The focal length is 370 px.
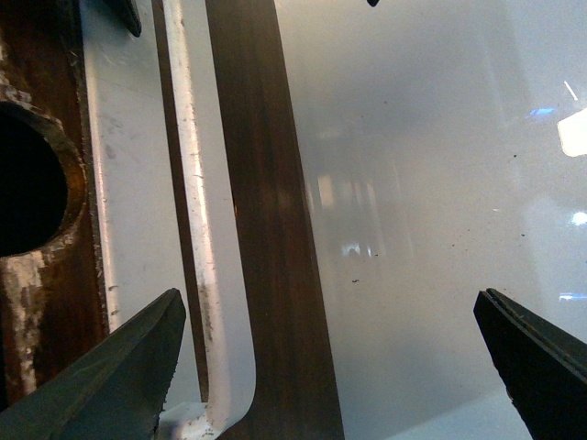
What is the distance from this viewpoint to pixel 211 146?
0.334 feet

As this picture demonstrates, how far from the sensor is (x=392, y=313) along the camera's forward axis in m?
0.245

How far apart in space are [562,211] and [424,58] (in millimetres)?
128

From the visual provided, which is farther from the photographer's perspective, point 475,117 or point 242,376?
point 475,117

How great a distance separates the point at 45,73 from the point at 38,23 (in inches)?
0.56

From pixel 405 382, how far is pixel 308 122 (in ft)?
0.649

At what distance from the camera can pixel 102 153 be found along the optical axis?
0.343ft

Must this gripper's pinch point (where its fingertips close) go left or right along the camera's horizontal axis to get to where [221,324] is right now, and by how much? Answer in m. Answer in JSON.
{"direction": "left", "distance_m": 0.027}

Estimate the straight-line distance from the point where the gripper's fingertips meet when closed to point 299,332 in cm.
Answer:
12.9

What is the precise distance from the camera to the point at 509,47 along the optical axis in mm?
217

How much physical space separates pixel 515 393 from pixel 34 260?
0.121 meters

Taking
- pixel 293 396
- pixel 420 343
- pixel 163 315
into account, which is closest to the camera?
pixel 163 315

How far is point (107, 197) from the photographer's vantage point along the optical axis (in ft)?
0.339

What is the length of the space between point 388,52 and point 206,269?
226 millimetres

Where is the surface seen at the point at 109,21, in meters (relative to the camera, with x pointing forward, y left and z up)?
(0.115, 0.058, 0.065)

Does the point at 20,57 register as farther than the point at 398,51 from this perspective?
No

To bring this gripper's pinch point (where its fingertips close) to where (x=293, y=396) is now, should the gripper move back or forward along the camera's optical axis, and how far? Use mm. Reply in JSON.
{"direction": "forward", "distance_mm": 100}

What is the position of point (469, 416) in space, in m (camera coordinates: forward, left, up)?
(0.218, -0.106, -0.115)

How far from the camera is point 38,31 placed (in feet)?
0.326

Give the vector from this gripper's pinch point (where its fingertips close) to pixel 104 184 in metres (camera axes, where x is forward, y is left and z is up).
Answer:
(0.002, 0.063, 0.033)

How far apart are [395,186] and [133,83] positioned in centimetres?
17.8

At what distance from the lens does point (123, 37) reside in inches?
4.68

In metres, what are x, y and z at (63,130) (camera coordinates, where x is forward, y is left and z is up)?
(0.101, 0.064, 0.026)

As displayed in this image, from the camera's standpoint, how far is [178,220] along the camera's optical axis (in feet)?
0.403

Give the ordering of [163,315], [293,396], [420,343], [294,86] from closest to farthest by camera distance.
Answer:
[163,315] < [293,396] < [420,343] < [294,86]

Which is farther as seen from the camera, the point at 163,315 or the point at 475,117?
the point at 475,117

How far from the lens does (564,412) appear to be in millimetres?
73
